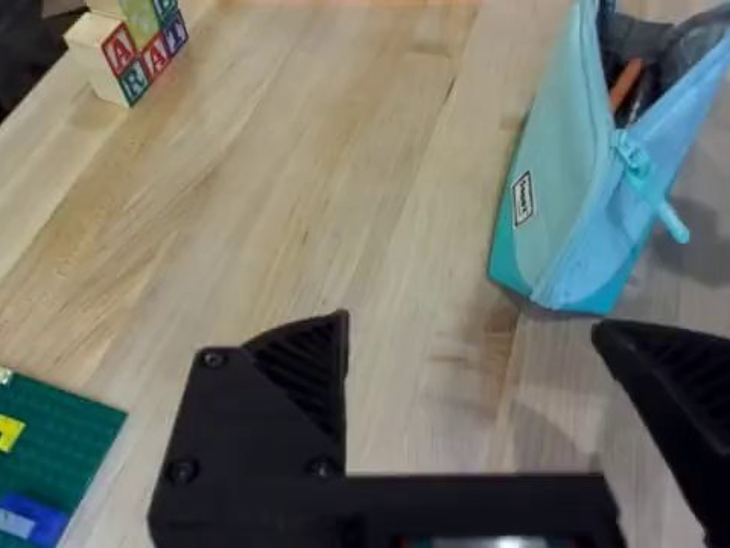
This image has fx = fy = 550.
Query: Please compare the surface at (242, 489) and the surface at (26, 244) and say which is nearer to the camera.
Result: That's the surface at (242, 489).
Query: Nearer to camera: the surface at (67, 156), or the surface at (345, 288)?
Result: The surface at (345, 288), by the look of it.
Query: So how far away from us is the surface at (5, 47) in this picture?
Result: 1786 mm from the camera.
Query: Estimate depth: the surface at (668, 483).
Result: 293 mm from the camera.
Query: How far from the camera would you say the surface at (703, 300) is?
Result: Around 347 mm.
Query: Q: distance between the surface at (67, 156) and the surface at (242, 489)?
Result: About 387 mm.
